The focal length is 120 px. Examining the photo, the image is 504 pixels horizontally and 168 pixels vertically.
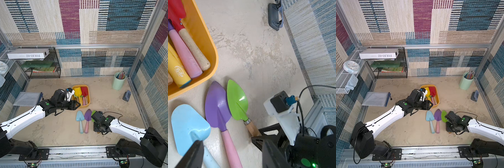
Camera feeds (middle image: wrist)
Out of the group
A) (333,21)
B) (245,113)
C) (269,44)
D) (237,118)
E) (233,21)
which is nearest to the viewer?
(237,118)

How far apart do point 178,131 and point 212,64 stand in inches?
5.27

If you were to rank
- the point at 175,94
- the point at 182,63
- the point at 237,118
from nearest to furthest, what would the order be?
the point at 175,94
the point at 182,63
the point at 237,118

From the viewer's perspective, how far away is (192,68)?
0.668 ft

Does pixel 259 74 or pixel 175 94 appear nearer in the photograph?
pixel 175 94

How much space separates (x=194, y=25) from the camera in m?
0.232

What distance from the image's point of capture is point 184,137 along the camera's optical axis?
214 mm

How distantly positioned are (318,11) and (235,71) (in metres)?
0.449

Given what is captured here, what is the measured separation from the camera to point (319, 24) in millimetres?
544

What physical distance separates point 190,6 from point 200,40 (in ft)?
0.207

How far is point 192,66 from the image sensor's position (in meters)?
0.205

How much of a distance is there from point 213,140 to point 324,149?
0.204m

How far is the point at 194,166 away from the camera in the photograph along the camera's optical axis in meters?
0.067

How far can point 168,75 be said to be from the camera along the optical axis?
177 millimetres

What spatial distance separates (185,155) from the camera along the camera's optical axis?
2.68 inches

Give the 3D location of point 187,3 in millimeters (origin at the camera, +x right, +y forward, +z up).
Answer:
(-132, 219, 155)

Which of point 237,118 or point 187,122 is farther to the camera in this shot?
point 237,118

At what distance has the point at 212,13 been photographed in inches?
12.33

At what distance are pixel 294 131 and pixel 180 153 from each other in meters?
0.222

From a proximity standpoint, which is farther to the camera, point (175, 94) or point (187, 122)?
point (187, 122)

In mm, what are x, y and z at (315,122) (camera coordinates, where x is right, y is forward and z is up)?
(275, 592, -157)

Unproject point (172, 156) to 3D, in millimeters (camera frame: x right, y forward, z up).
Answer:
(-147, 205, -125)

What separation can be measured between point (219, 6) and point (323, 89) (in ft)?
1.896
